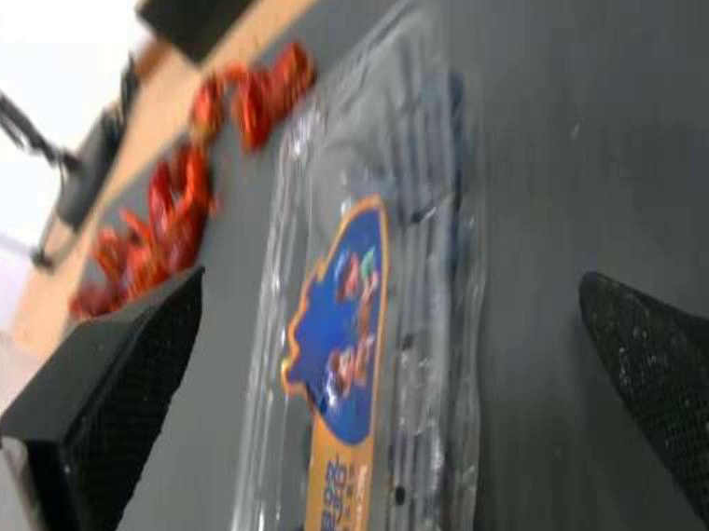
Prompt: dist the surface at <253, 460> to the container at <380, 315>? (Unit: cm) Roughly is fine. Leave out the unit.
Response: 9

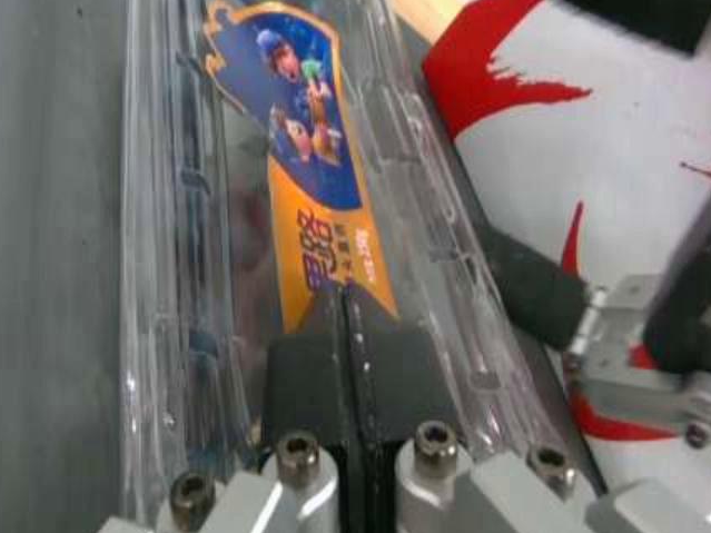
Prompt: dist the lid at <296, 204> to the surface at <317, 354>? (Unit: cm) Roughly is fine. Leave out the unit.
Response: 6

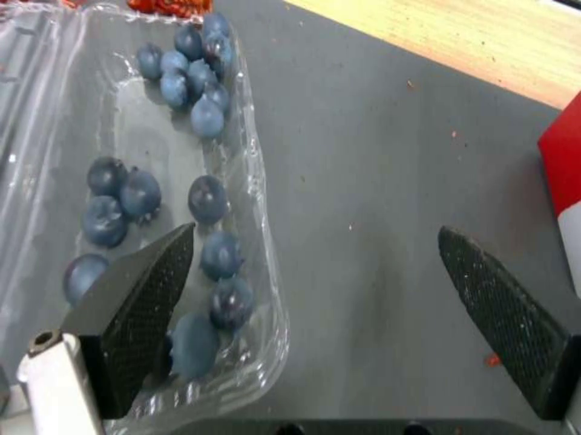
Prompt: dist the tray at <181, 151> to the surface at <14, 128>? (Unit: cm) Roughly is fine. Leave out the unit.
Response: 10

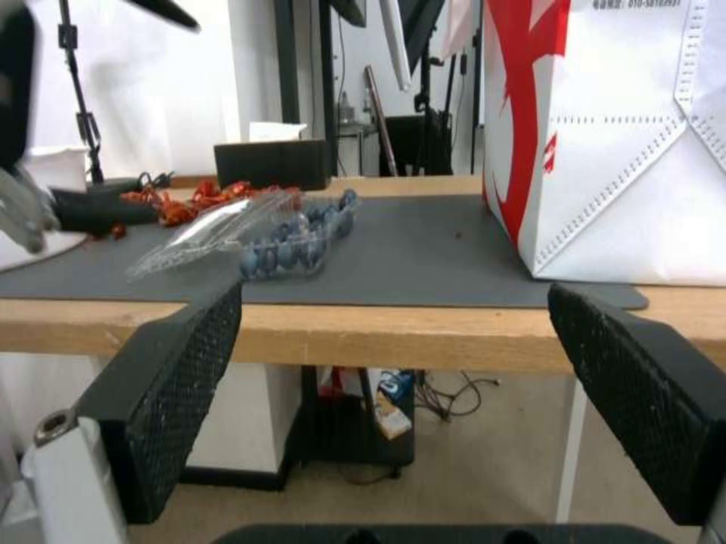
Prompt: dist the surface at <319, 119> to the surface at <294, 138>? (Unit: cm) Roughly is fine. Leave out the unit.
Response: 64

